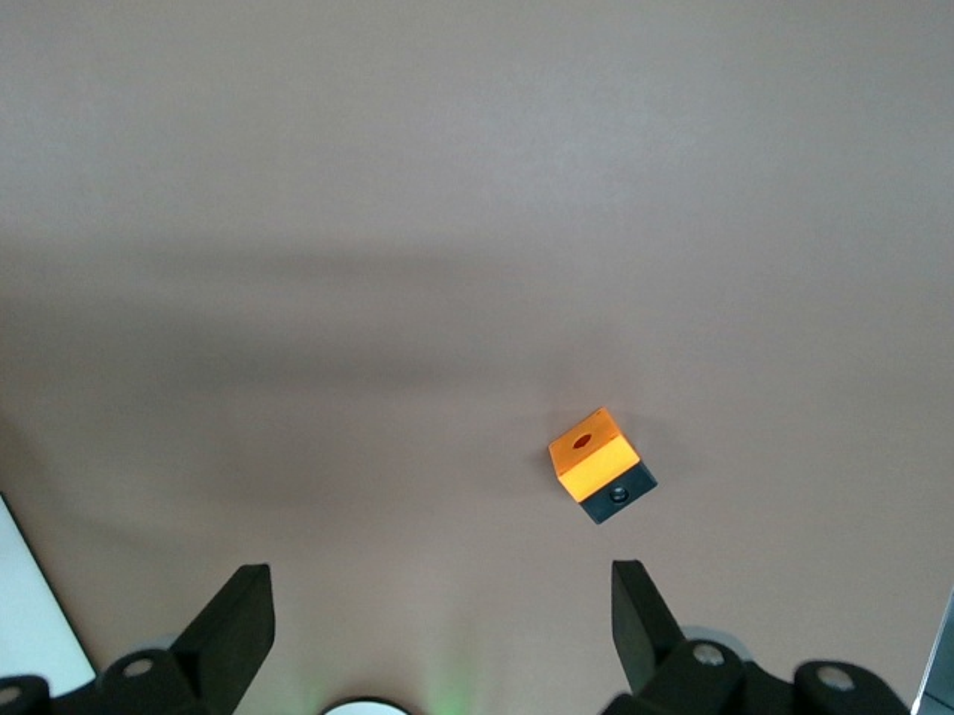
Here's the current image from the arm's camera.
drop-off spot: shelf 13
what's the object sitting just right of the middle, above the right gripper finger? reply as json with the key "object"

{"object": "orange and black block"}

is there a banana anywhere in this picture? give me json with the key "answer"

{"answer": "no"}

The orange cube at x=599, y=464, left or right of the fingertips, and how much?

Right 124 millimeters.

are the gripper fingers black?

yes, both of the gripper fingers are black.

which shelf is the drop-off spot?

shelf 13

